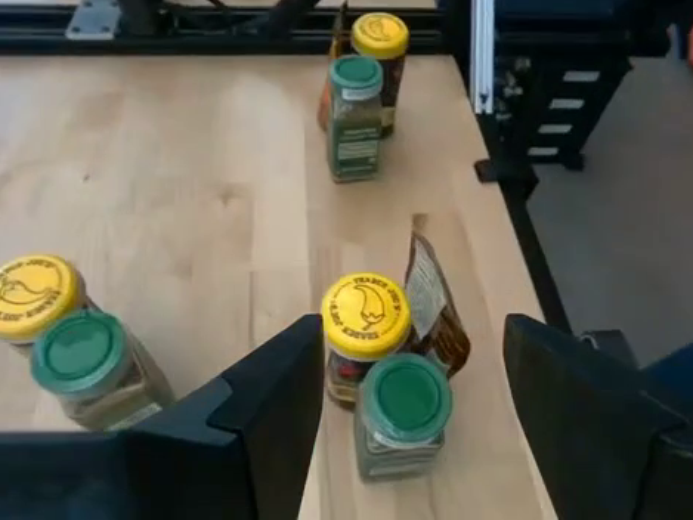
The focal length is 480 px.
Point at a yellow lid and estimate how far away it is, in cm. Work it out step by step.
Location: (365, 306)
Opposite edges: (366, 274), (366, 359)
Span in pixels = 359 - 274 = 85 px
Actual span ≈ 4.8 cm
Distance from the camera = focal length × actual span / span in pixels = 480 × 4.8 / 85 = 27.1 cm
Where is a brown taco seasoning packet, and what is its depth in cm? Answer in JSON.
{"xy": [441, 343], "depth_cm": 28.5}
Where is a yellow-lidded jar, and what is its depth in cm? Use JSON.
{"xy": [379, 31], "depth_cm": 41.2}
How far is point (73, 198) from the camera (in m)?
0.42
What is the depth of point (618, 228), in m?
1.53
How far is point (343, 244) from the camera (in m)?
0.41
